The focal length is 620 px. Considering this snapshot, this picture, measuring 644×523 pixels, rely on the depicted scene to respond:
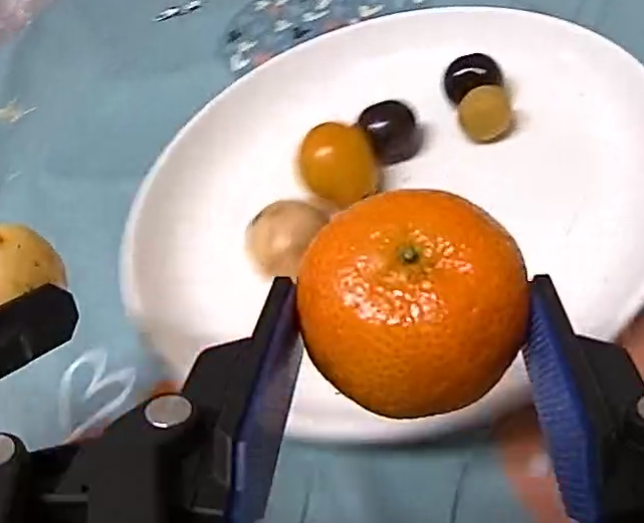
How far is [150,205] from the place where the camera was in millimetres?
308

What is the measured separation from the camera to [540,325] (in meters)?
0.10

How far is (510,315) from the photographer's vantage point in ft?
0.34

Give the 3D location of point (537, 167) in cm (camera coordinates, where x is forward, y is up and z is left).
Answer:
(27.3, 4.2, -10.0)

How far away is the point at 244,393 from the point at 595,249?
0.19 m

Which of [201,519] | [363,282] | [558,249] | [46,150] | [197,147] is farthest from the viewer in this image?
[46,150]

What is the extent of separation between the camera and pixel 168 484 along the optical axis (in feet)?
0.23

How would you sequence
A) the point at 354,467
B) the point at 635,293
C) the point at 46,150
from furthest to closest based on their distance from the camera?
the point at 46,150, the point at 354,467, the point at 635,293

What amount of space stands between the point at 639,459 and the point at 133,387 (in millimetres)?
243

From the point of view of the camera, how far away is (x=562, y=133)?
0.28 m

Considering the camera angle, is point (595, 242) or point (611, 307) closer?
point (611, 307)

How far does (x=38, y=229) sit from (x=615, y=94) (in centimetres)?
35.2

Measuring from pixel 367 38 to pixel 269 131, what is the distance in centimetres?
8.0

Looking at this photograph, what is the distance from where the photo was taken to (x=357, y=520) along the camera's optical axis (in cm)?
20.4

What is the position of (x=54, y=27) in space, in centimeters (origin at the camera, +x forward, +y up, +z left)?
(61.0, 24.3, 30.8)

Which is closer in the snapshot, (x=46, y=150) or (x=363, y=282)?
(x=363, y=282)

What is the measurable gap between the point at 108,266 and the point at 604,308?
25.6 cm

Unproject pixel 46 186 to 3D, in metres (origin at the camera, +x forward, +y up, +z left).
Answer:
(0.407, 0.045, 0.197)

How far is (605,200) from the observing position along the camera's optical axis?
24.2 centimetres

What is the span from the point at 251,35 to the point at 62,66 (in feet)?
0.73

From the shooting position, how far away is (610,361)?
0.281 feet

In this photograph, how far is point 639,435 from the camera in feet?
0.23

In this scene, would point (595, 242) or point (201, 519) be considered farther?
point (595, 242)
